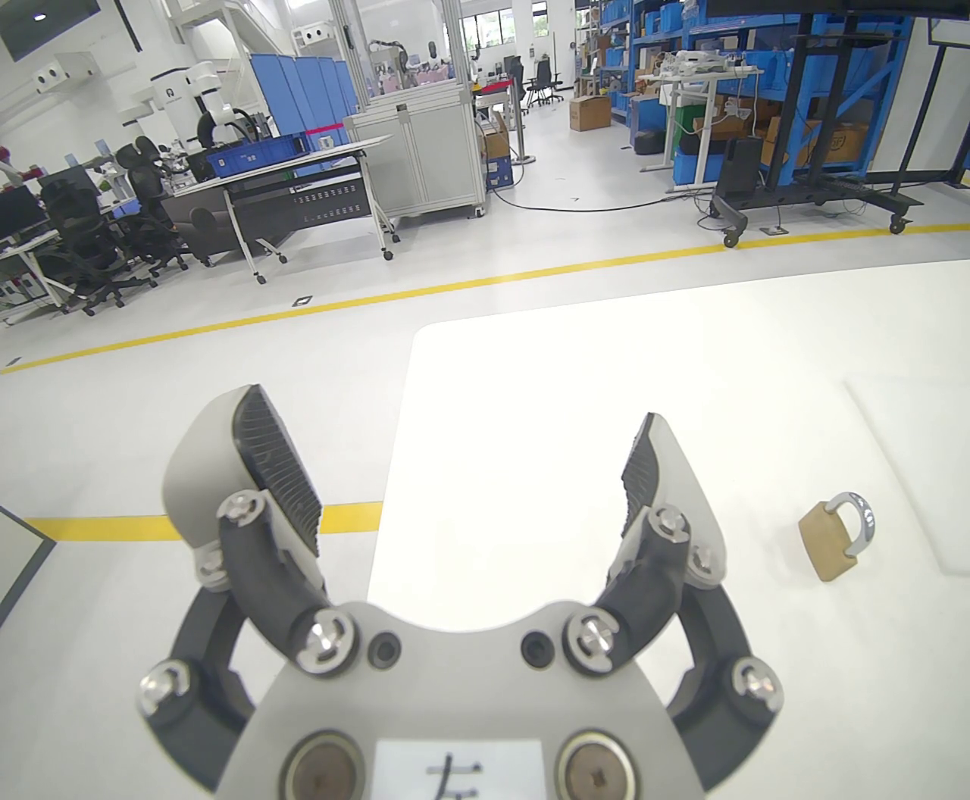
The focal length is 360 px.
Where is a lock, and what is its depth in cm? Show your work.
Position in the image: (834, 538)
Edges: (826, 502), (854, 564)
Size in pixels = √((854 − 826)² + (564 − 502)²) = 68 px
Physical size ≈ 4.1 cm
Depth = focal length × physical size / size in pixels = 360 × 4.1 / 68 = 21.7 cm
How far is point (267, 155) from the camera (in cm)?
227.3
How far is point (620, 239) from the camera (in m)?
2.23
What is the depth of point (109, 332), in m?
2.65
